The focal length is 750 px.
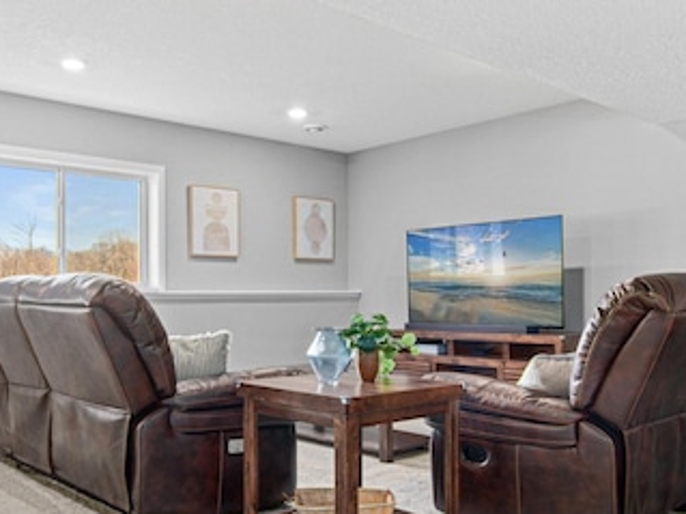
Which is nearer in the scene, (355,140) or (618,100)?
(618,100)

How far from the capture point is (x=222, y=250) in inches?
249

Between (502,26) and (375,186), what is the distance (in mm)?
3747

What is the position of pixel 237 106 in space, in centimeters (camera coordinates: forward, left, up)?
(559, 79, 111)

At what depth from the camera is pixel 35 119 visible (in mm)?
5268

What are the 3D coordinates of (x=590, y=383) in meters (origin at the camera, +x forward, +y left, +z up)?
(2.57, -0.83, -0.43)

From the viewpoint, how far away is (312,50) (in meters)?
4.41

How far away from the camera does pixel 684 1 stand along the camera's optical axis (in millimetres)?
3169

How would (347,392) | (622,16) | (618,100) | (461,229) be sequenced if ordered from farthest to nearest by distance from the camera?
(461,229)
(618,100)
(622,16)
(347,392)

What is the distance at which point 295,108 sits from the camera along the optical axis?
570cm

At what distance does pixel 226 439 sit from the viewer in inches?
111

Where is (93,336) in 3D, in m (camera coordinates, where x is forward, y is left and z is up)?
(2.66, 0.91, -0.29)

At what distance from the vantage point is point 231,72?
15.6ft

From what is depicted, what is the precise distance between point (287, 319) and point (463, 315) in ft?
5.43

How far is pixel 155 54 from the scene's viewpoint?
14.4 feet

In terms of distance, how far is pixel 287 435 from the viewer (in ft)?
9.92

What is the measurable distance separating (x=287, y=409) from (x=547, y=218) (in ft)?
11.3

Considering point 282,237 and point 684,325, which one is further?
point 282,237

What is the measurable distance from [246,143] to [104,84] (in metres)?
1.79

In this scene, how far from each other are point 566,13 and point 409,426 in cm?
276

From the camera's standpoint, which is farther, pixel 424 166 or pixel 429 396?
pixel 424 166

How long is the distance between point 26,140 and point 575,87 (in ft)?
11.9

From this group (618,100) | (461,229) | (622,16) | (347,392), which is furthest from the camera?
(461,229)
